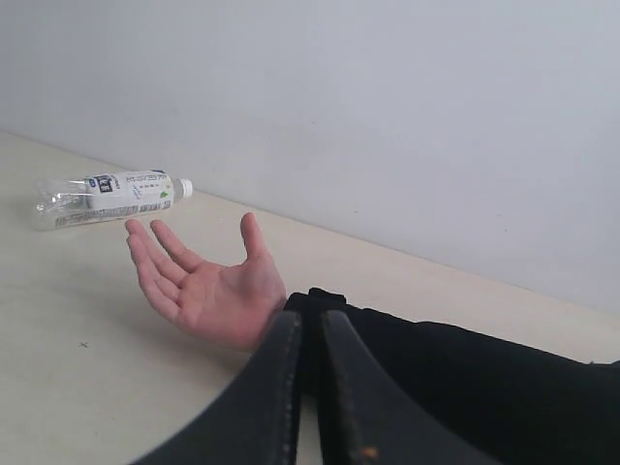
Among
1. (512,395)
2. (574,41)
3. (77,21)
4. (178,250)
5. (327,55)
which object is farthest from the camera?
(77,21)

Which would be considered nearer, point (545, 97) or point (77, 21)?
point (545, 97)

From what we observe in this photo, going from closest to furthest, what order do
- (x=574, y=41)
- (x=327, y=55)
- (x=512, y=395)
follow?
(x=512, y=395)
(x=574, y=41)
(x=327, y=55)

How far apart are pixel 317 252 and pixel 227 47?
0.315 metres

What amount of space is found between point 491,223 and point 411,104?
203mm

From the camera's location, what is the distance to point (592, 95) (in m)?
0.566

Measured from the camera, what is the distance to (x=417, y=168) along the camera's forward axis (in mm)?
667

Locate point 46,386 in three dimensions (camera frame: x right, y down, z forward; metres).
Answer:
(-0.224, 0.147, 0.412)

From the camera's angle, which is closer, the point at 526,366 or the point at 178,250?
the point at 526,366

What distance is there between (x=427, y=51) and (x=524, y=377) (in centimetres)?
43.8

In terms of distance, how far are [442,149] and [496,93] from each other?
0.313ft

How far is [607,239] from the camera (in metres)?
0.634

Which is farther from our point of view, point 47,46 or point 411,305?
point 47,46

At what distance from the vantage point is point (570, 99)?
0.575m

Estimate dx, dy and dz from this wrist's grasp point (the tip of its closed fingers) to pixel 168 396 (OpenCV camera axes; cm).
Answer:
(-12.5, 12.7, 30.4)

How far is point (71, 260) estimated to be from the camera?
0.575 meters

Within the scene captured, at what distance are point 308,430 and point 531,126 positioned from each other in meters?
0.447

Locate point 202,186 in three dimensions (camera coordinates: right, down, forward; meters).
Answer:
(-0.174, -0.046, 0.786)

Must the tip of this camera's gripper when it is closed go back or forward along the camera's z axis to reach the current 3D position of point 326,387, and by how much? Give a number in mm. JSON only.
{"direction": "back", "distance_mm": 22}

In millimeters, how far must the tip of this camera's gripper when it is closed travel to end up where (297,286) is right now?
488

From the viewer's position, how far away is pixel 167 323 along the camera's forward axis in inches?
19.88

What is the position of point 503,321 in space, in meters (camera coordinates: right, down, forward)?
(0.250, 0.136, 0.616)

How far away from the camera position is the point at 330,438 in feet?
0.303

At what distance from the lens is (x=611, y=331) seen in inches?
25.13

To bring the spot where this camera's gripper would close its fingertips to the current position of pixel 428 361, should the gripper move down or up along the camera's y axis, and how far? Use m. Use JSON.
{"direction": "down", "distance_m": 0.058}

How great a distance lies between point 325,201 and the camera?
0.732m

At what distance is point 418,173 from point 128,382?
446 millimetres
